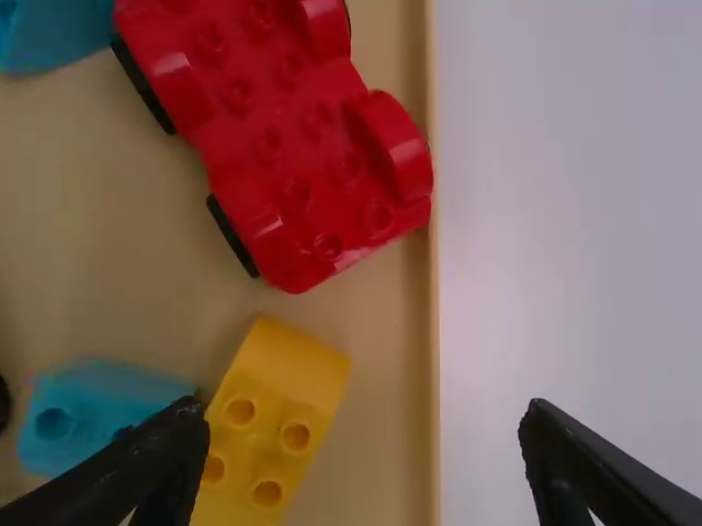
> In the end effector frame, what up/down move lines me up with the yellow studded block located at (269, 427)?
17 mm down.
> Compute the lateral displacement of the yellow studded block located at (269, 427) from the center of the fingertips.
25 mm left.
> How far ahead, along the approach direction, is the yellow studded block located at (269, 427) from the gripper fingers?
14 mm.
> Is the blue block located at (93, 414) sitting left or right of the fingertips?
Left.
